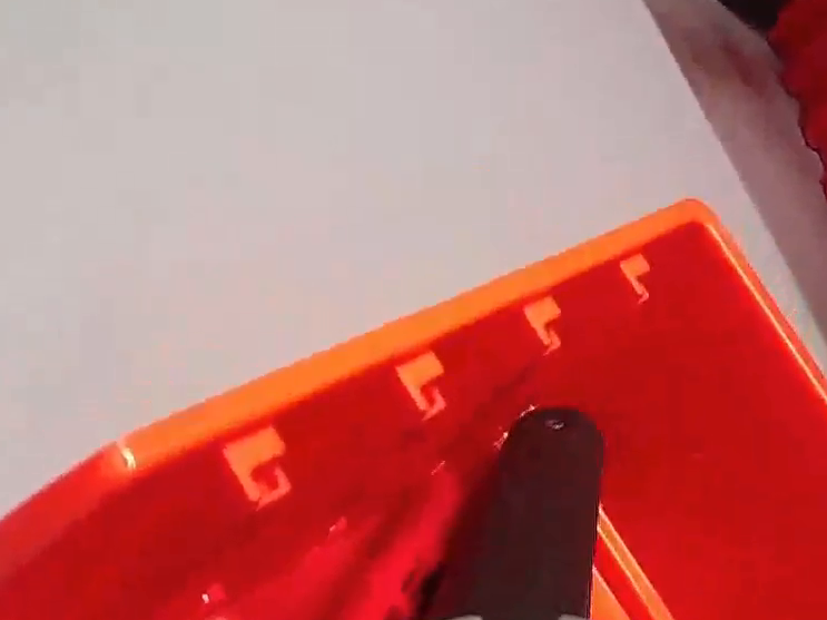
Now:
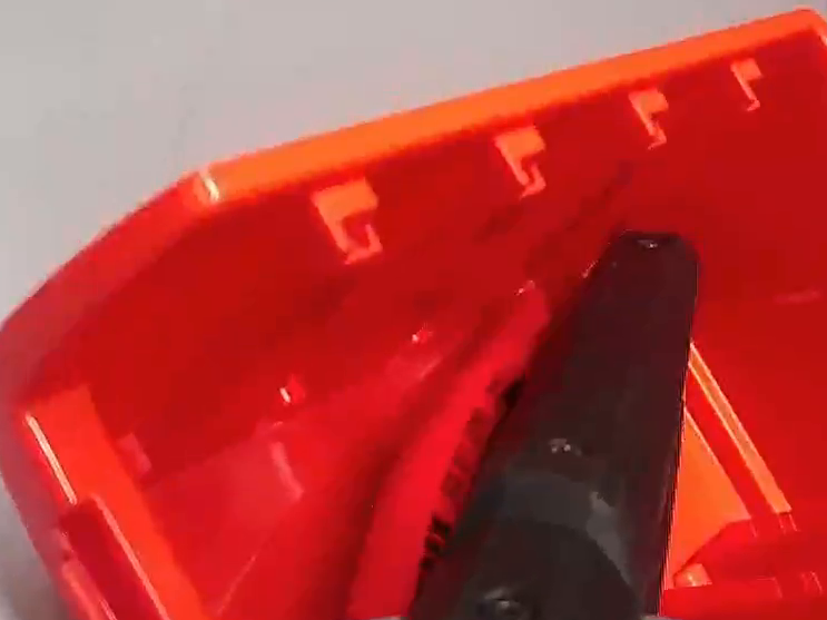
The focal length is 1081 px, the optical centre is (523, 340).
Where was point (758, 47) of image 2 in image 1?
[645, 243]
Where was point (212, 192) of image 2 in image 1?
[128, 459]
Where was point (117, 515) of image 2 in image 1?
out of view
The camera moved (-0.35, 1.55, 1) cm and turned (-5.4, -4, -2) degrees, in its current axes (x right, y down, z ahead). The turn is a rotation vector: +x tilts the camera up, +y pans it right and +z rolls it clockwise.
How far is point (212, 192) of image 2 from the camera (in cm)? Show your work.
In image 1: (128, 459)
Lens distortion: small
With the camera's turn undone = (128, 459) rotated by (5.4, 4, 2) degrees = (211, 343)
Disparity in y = 343 - 192 = 151 px
Pixels from centre = 343 - 340 = 3 px
Depth = (focal length * move down - pixels from centre * move ahead) / disparity = (1081 * 1.55 - 3 * 1) / 151 = (1675.55 - 3) / 151 = 1672.55 / 151 = 11.1 cm
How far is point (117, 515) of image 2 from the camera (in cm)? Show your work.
In image 1: out of view, so can't triangulate
Depth: about 12.4 cm
